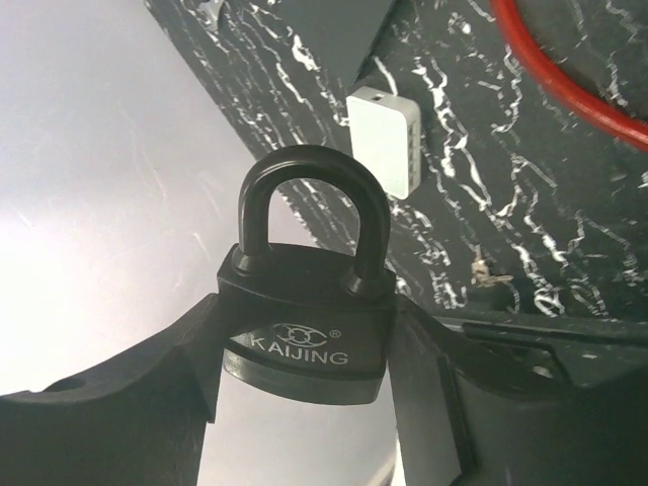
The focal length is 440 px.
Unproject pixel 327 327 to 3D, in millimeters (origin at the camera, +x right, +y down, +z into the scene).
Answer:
(1, 25, 129)

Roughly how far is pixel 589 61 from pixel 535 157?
0.276 ft

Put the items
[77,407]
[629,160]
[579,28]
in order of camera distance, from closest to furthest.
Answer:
1. [77,407]
2. [579,28]
3. [629,160]

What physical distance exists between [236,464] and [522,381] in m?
0.756

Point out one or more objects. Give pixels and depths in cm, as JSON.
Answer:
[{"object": "padlock", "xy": [310, 304], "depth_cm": 12.7}]

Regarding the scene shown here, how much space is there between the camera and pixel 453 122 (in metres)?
0.380

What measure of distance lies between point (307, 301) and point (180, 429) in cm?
5.0

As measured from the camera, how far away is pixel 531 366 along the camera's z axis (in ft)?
1.694

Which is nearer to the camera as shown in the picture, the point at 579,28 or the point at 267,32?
the point at 579,28

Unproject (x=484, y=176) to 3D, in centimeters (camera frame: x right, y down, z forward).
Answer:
(14.3, -5.9, 39.4)

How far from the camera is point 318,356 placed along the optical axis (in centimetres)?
13.3

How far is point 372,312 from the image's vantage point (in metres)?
0.129

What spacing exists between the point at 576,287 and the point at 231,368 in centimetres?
36.2

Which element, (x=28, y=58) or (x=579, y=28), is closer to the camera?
(x=579, y=28)

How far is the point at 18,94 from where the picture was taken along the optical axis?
612 millimetres

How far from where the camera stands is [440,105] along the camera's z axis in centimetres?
37.9

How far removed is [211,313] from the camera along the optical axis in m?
0.123

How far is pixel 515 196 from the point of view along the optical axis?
38.3 cm
